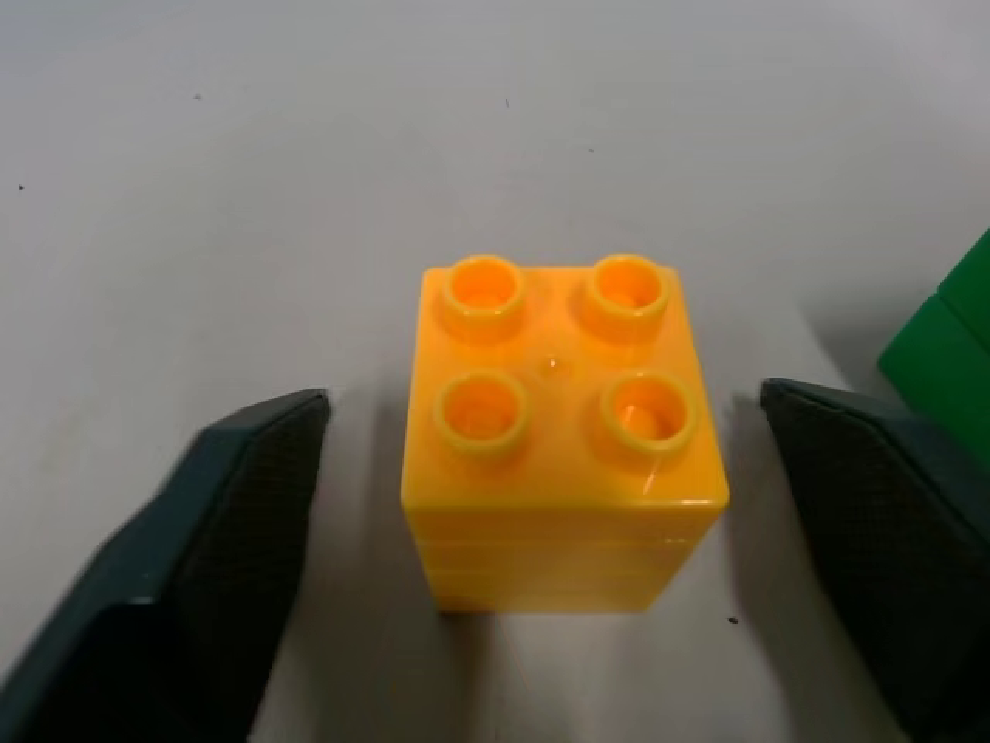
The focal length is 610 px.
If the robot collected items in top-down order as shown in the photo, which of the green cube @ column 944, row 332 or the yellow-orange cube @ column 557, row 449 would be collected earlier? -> the green cube
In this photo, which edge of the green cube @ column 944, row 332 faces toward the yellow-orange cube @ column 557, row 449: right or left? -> left
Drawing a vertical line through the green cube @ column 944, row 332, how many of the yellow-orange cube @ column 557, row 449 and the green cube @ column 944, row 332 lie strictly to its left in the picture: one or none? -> one
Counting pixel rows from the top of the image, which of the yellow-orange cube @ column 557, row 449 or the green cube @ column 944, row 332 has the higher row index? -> the yellow-orange cube
